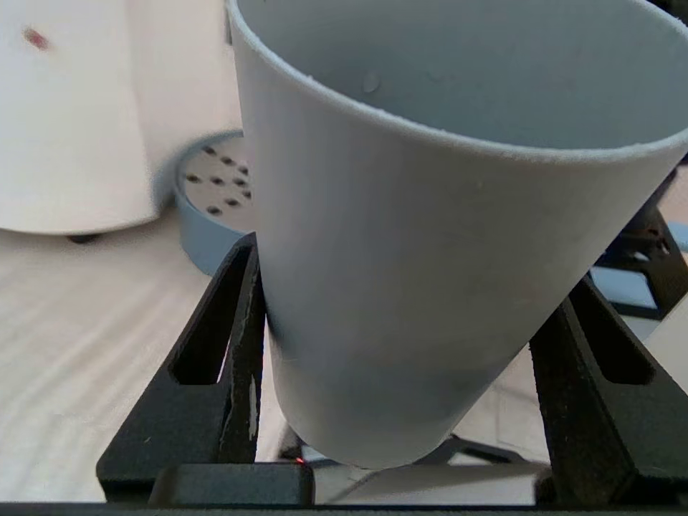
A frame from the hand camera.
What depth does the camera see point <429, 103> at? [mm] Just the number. 121
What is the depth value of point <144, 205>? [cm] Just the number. 32.2
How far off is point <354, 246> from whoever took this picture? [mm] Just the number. 71
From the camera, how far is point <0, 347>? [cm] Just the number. 27.0
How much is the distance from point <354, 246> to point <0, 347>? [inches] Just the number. 11.3
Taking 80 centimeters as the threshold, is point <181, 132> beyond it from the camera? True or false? False.
